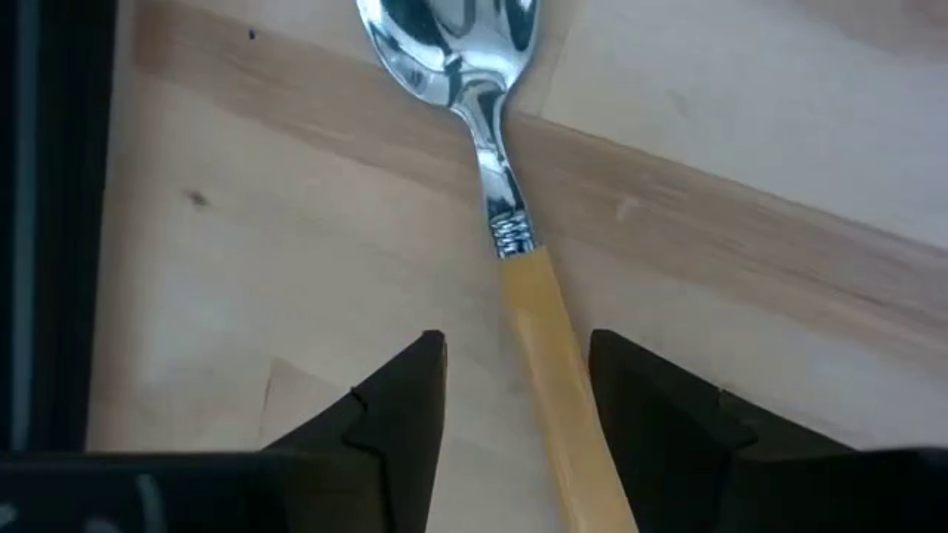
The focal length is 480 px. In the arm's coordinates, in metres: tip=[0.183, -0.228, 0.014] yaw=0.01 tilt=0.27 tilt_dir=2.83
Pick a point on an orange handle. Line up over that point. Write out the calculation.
Orange handle: at (541, 304)
Going straight down, the gripper lands at: (534, 323)
Offset right in the picture ≈ 0.001 m
Offset up in the picture ≈ 0.005 m
Picture right, in the arm's axes = (cos(yaw), sin(yaw)) = (cos(0.01), sin(0.01)) = (1.000, 0.010)
Picture up, in the arm's axes = (-sin(yaw), cos(yaw)) = (-0.010, 1.000)
Move = offset right × picture right + offset up × picture up = 0.001 × (1.000, 0.010) + 0.005 × (-0.010, 1.000) = (0.001, 0.005) m
Target = tip + move = (0.183, -0.228) + (0.001, 0.005) = (0.184, -0.223) m
Distance to move = √(0.001² + 0.005²) = 0.005 m
Lined up already (within 0.02 m)? 0.005 < 0.02, so yes
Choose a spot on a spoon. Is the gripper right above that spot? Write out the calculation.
Spoon: at (452, 45)
Going straight down, the gripper lands at: (534, 323)
Offset right in the picture ≈ -0.023 m
Offset up in the picture ≈ 0.070 m
Picture right, in the arm's axes = (cos(yaw), sin(yaw)) = (cos(0.01), sin(0.01)) = (1.000, 0.010)
Picture up, in the arm's axes = (-sin(yaw), cos(yaw)) = (-0.010, 1.000)
Move = offset right × picture right + offset up × picture up = -0.023 × (1.000, 0.010) + 0.070 × (-0.010, 1.000) = (-0.024, 0.070) m
Target = tip + move = (0.183, -0.228) + (-0.024, 0.070) = (0.159, -0.158) m
Distance to move = √((-0.024)² + 0.070²) = 0.074 m
Lined up (within 0.02 m)? 0.074 ≥ 0.02, so no
